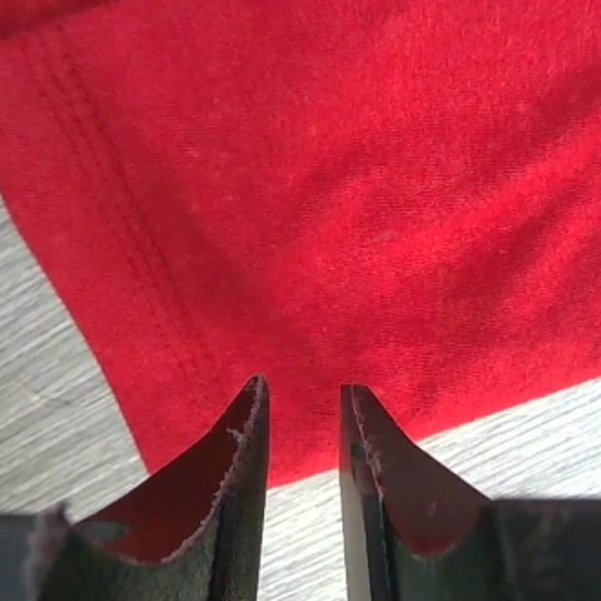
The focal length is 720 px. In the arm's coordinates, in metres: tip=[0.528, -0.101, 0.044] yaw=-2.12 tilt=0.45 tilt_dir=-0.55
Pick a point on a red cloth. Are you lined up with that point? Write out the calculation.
Red cloth: at (470, 135)
Where the gripper would land: (308, 349)
Error right in the image ≈ 0.033 m
Error up in the image ≈ 0.050 m
Image right, in the arm's axes = (cos(yaw), sin(yaw)) = (cos(-2.12), sin(-2.12)) = (-0.522, -0.853)
Image up, in the arm's axes = (-sin(yaw), cos(yaw)) = (0.853, -0.522)
Move = error right × image right + error up × image up = 0.033 × (-0.522, -0.853) + 0.050 × (0.853, -0.522) = (0.025, -0.054) m
Target = tip + move = (0.528, -0.101) + (0.025, -0.054) = (0.553, -0.155) m
Length of the move = √(0.025² + (-0.054)²) = 0.060 m
Lined up (within 0.02 m)? 0.060 ≥ 0.02, so no
